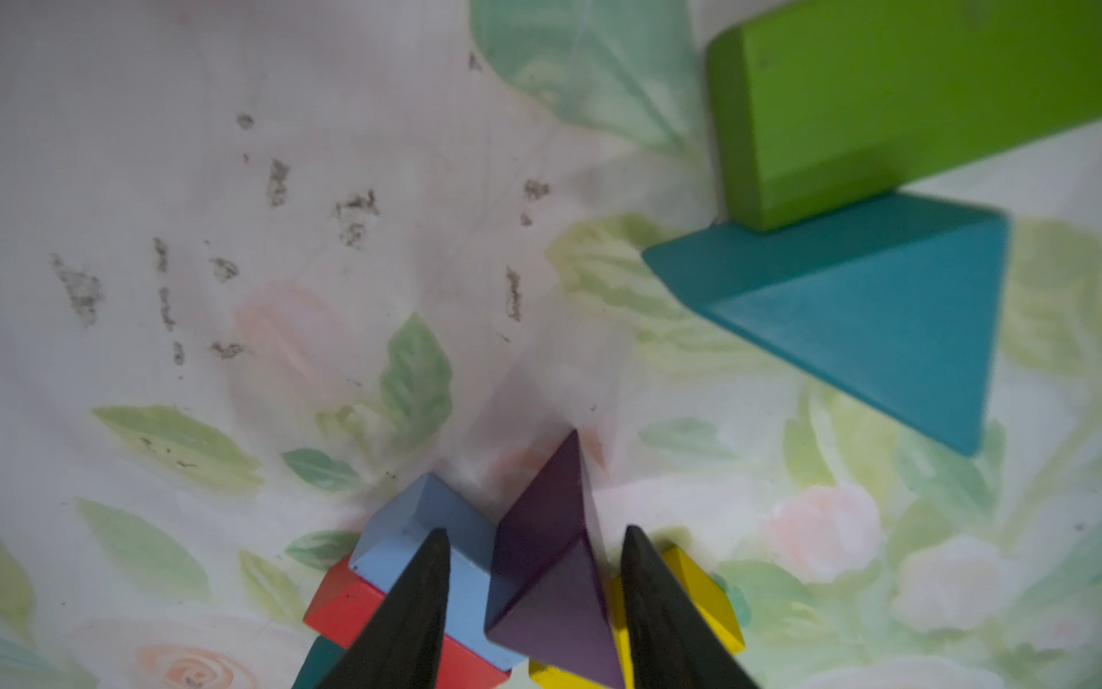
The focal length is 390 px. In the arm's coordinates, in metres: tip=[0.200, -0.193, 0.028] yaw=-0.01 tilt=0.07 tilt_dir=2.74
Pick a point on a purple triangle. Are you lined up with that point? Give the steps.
Purple triangle: at (554, 573)
Spot straight below the gripper: (539, 551)
Offset right in the image: about 0.004 m
Offset up in the image: about 0.010 m, after correcting for the viewing angle (in raw pixels, the point is below the landing spot)
Image right, in the arm's axes = (cos(yaw), sin(yaw)) = (cos(-0.01), sin(-0.01)) = (1.000, -0.010)
Image up, in the arm's axes = (-sin(yaw), cos(yaw)) = (0.010, 1.000)
Move = offset right * image right + offset up * image up = 0.004 * (1.000, -0.010) + 0.010 * (0.010, 1.000) = (0.004, 0.010) m
New position = tip + move = (0.200, -0.193) + (0.004, 0.010) = (0.204, -0.183) m
Distance to move = sqrt(0.004^2 + 0.010^2) = 0.011 m
Lined up (within 0.02 m)? 0.011 < 0.02, so yes
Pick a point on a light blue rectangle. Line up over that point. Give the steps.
Light blue rectangle: at (468, 584)
Spot straight below the gripper: (539, 551)
Offset right in the image: about -0.019 m
Offset up in the image: about -0.015 m
Image right, in the arm's axes = (cos(yaw), sin(yaw)) = (cos(-0.01), sin(-0.01)) = (1.000, -0.010)
Image up, in the arm's axes = (-sin(yaw), cos(yaw)) = (0.010, 1.000)
Move = offset right * image right + offset up * image up = -0.019 * (1.000, -0.010) + (-0.015) * (0.010, 1.000) = (-0.019, -0.015) m
New position = tip + move = (0.200, -0.193) + (-0.019, -0.015) = (0.181, -0.208) m
Distance to move = sqrt((-0.019)^2 + (-0.015)^2) = 0.024 m
Lined up already (within 0.02 m)? 0.024 >= 0.02, so no
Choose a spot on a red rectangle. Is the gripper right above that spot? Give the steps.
Red rectangle: at (352, 608)
Spot straight below the gripper: (539, 551)
Offset right in the image: about -0.053 m
Offset up in the image: about -0.027 m
Image right, in the arm's axes = (cos(yaw), sin(yaw)) = (cos(-0.01), sin(-0.01)) = (1.000, -0.010)
Image up, in the arm's axes = (-sin(yaw), cos(yaw)) = (0.010, 1.000)
Move = offset right * image right + offset up * image up = -0.053 * (1.000, -0.010) + (-0.027) * (0.010, 1.000) = (-0.053, -0.026) m
New position = tip + move = (0.200, -0.193) + (-0.053, -0.026) = (0.147, -0.219) m
Distance to move = sqrt((-0.053)^2 + (-0.026)^2) = 0.059 m
Lined up (within 0.02 m)? 0.059 >= 0.02, so no
